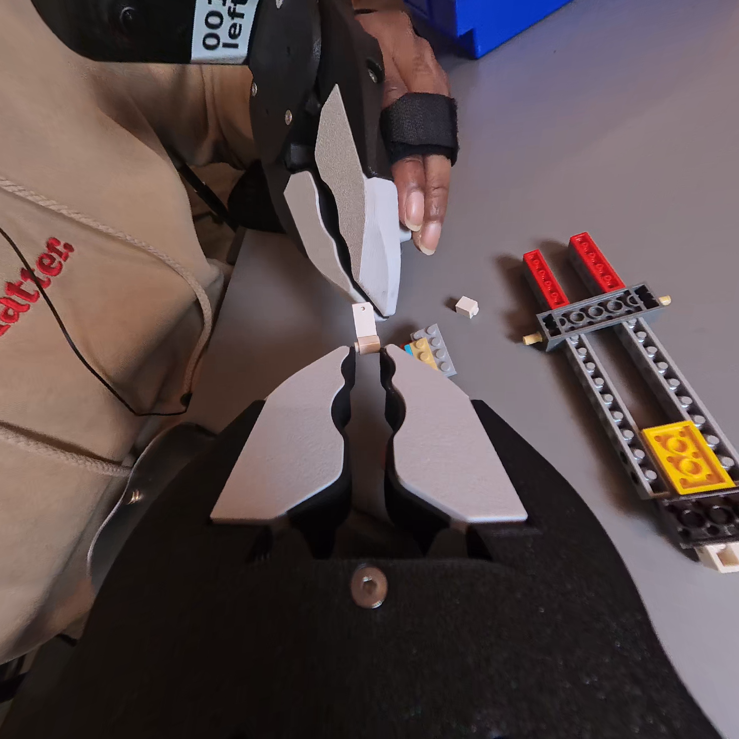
Operator: More than 6.5 cm between the camera and the white plate at <363, 320>?
1) Yes 2) No
Robot: 1)
Operator: More than 10 cm between the camera and the white brick at <465, 307>?
1) Yes 2) No
Robot: 1)
Operator: More than 10 cm between the camera and the grey table at <599, 160>?
1) No 2) Yes
Robot: 2)
Operator: More than 7 cm between the camera and the yellow plate at <688, 455>?
1) No 2) Yes
Robot: 2)
Operator: More than 17 cm between the camera and the blue bin at <480, 24>?
1) No 2) Yes
Robot: 2)
Operator: More than 60 cm between the camera and point <193, 261>?
1) No 2) Yes
Robot: 1)
Operator: If I'm looking through this camera, how far away is point <374, 455>?
1) 31.4 cm 2) 57.0 cm 3) 9.5 cm 4) 17.3 cm
Robot: 4)
